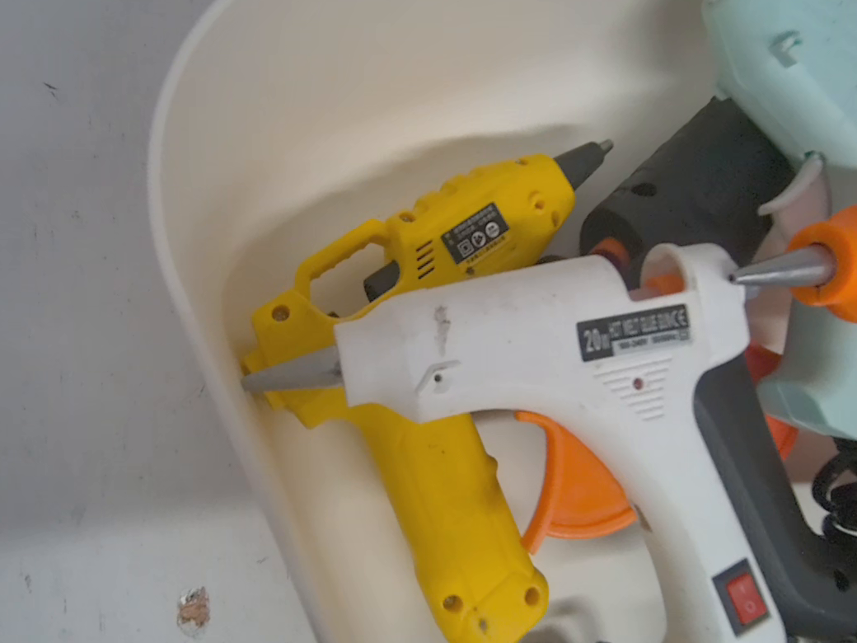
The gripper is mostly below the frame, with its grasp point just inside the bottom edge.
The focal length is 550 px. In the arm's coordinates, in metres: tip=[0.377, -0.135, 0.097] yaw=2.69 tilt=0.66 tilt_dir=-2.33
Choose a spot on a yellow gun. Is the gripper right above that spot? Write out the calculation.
Yellow gun: pixel (483, 223)
Where the gripper would land: (298, 539)
Offset right in the image: about 0.045 m
Offset up in the image: about 0.085 m
Image right, in the arm's axes = (cos(yaw), sin(yaw)) = (cos(2.69), sin(2.69)) = (-0.900, 0.436)
Image up, in the arm's axes = (-sin(yaw), cos(yaw)) = (-0.436, -0.900)
Move = offset right * image right + offset up * image up = 0.045 * (-0.900, 0.436) + 0.085 * (-0.436, -0.900) = (-0.078, -0.057) m
Goal = tip + move = (0.377, -0.135) + (-0.078, -0.057) = (0.299, -0.192) m
Distance to move = sqrt((-0.078)^2 + (-0.057)^2) = 0.097 m
Lined up (within 0.02 m)? 0.097 >= 0.02, so no
